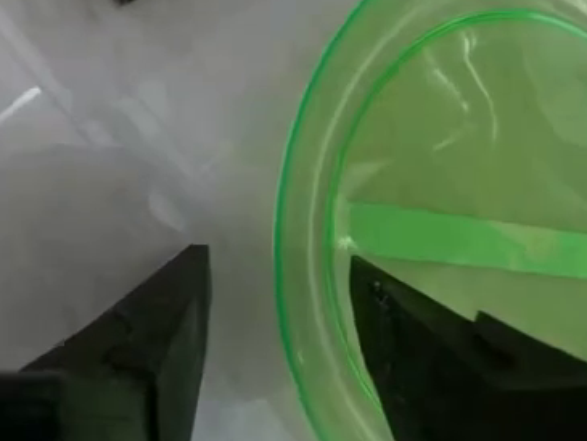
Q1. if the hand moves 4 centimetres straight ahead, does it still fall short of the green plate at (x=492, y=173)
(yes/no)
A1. No.

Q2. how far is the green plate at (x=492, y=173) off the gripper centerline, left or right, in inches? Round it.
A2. Right 2 inches.

